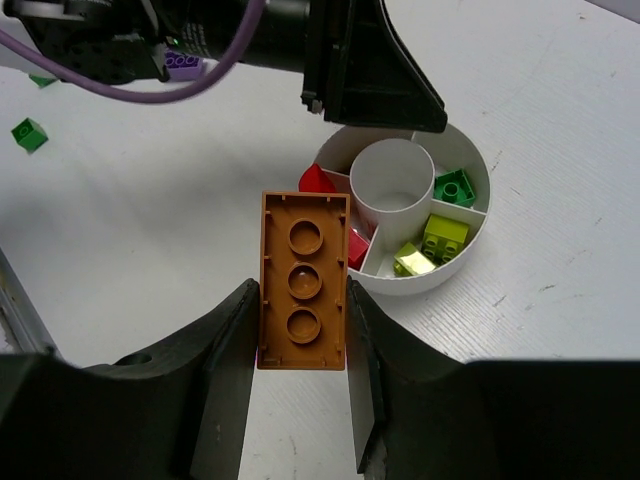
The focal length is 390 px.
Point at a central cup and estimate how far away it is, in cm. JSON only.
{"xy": [392, 175], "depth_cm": 33.7}
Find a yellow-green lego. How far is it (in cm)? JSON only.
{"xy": [445, 234], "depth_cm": 30.9}
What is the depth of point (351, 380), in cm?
12.0
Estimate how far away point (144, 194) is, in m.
0.48
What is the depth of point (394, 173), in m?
0.33
